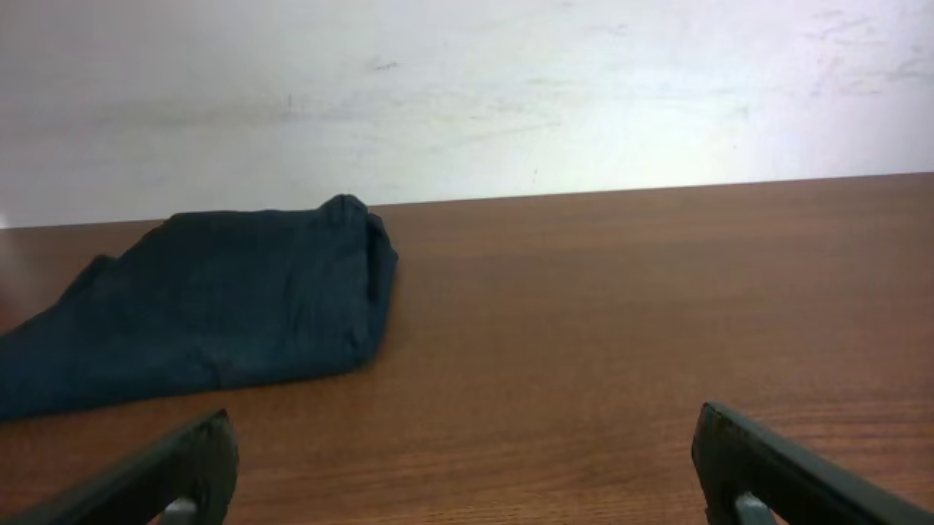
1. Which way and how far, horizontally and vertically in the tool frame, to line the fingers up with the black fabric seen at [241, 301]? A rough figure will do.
left 0.18 m / down 0.12 m
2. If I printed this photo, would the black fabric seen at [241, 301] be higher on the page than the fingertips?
yes
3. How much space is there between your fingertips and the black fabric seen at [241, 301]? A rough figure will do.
0.33 m
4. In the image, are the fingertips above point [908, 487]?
yes
